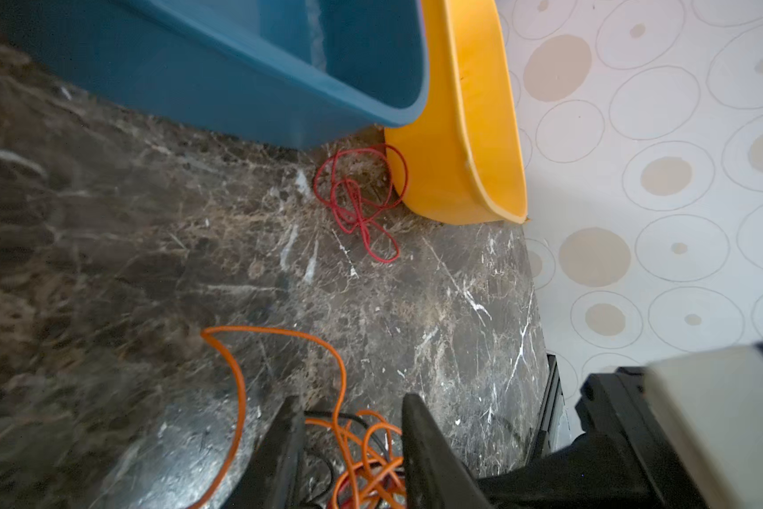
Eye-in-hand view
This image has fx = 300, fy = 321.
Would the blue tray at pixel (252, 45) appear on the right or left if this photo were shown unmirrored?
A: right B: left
B
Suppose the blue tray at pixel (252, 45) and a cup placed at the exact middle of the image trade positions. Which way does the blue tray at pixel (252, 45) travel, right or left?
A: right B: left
A
